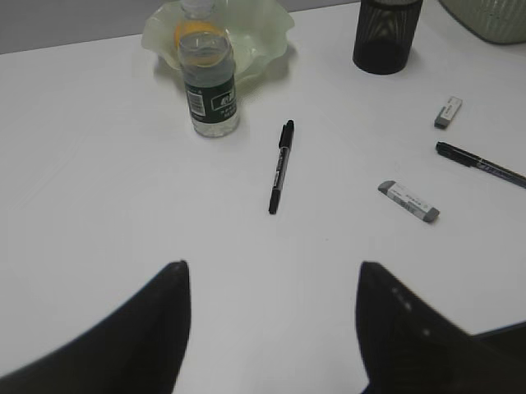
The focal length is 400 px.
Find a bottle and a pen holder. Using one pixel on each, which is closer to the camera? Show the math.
Bottle: at (209, 81), depth: about 43.8 cm
Pen holder: at (385, 38), depth: about 53.5 cm
Compare the depths: 43.8 < 53.5
Closer: bottle
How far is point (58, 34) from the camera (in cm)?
63.9
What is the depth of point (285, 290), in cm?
36.9
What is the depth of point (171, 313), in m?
0.100
